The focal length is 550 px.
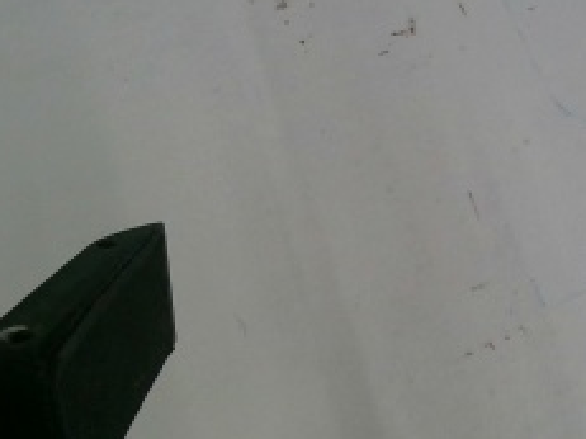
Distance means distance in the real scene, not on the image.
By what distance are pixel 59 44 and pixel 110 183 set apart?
7.4 centimetres

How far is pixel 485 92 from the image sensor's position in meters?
0.28

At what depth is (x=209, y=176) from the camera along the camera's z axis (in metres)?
0.26

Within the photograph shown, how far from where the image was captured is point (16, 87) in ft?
0.88

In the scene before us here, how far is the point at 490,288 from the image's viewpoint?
0.834 feet

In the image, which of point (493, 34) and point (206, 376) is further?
point (493, 34)

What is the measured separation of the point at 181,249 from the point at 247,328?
0.05m

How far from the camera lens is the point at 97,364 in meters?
0.07

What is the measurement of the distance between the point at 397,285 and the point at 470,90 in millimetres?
108

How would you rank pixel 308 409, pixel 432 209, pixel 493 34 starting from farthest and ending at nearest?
1. pixel 493 34
2. pixel 432 209
3. pixel 308 409

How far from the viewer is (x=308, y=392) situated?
0.24 m

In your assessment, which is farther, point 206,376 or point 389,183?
point 389,183

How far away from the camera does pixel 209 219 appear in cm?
25.7

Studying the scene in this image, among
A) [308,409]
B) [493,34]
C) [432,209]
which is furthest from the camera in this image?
[493,34]

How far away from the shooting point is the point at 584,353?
0.816ft

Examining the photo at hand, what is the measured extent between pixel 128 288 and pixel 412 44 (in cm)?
23.6

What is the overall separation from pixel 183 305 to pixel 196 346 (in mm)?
19

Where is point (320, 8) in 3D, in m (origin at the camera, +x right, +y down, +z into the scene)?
(0.015, -0.107, 0.281)

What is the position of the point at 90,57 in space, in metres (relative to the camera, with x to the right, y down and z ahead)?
(-0.096, -0.077, 0.272)

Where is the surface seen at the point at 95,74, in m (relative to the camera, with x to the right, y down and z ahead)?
(-0.093, -0.068, 0.270)

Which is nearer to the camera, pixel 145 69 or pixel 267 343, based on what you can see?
pixel 267 343

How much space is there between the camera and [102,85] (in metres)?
0.27

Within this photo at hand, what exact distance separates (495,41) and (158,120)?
0.18 metres
